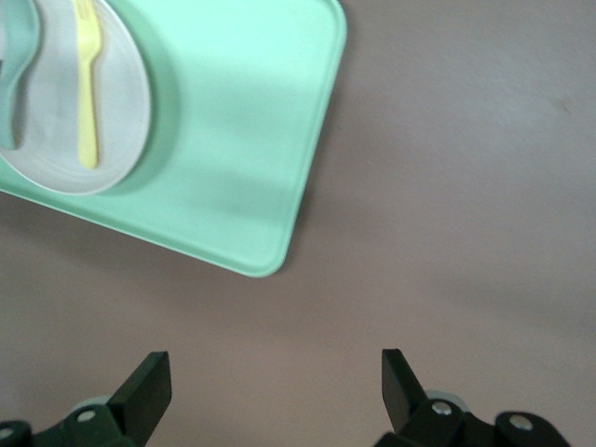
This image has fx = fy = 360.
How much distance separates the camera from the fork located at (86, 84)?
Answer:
Maybe 13.2 in.
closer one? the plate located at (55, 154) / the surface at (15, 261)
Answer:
Looks like the plate located at (55, 154).
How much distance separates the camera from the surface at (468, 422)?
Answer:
4.0 in.
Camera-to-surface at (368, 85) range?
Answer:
11.7 in or so.
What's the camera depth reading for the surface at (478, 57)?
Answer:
I'd say 10.8 in.
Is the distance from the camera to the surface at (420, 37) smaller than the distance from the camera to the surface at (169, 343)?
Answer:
yes
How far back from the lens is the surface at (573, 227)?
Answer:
About 11.9 in.
